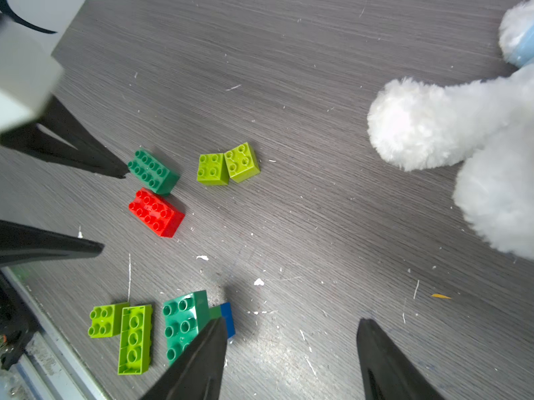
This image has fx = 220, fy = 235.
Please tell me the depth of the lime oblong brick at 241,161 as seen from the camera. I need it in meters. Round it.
0.25 m.

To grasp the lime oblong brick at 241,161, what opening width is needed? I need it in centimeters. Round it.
3 cm.

